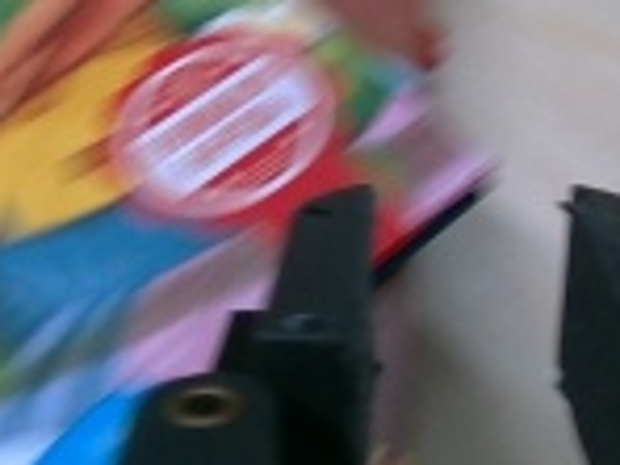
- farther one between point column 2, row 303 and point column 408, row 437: Point column 408, row 437
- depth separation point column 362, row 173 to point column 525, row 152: 0.04 m
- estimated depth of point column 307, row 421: 0.08 m
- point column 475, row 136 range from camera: 0.18 m
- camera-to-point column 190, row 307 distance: 0.12 m
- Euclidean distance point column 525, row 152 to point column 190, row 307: 0.09 m
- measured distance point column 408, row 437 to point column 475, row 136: 0.06 m
